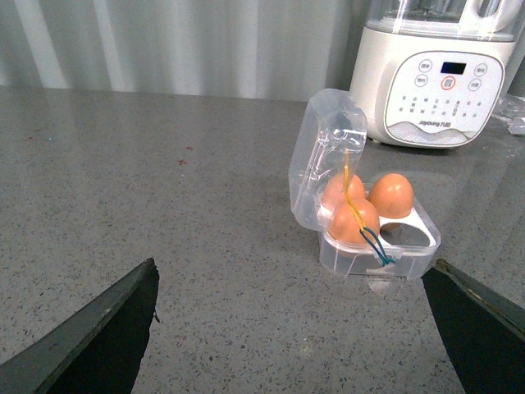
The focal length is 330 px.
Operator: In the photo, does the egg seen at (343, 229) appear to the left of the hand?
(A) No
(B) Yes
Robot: (A) No
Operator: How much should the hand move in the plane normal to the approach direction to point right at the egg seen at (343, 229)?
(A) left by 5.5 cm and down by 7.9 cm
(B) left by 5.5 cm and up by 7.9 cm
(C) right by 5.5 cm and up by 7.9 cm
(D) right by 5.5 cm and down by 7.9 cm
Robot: (D) right by 5.5 cm and down by 7.9 cm
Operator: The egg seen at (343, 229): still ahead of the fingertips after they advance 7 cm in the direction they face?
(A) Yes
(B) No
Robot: (A) Yes
